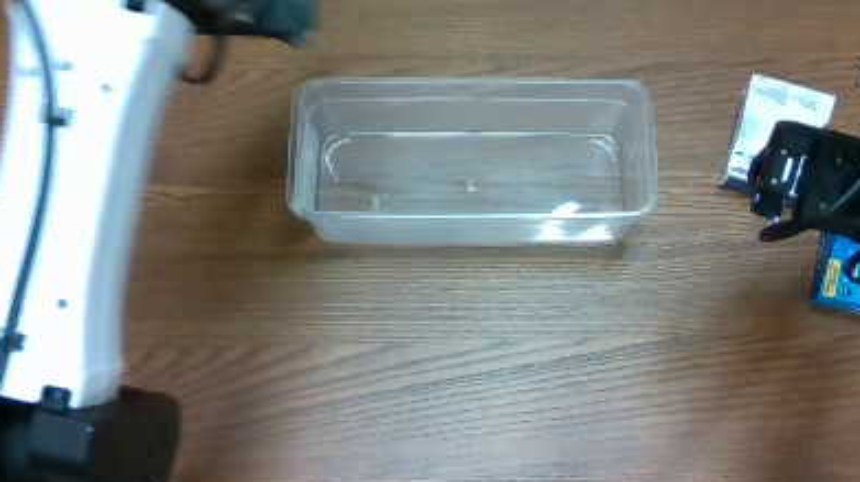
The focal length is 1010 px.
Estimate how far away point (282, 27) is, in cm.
60.8
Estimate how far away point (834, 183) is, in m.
0.66
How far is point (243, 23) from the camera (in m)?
0.61
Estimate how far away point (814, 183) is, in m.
0.66
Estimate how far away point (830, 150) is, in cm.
65.5
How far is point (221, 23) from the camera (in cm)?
61.2
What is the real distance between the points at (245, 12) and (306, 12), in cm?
3.7
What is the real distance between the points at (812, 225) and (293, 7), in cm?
36.1
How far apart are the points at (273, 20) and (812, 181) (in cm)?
36.0
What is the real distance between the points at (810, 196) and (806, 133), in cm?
4.7
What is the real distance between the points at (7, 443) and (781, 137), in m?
0.50
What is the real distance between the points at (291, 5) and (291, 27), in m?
0.01
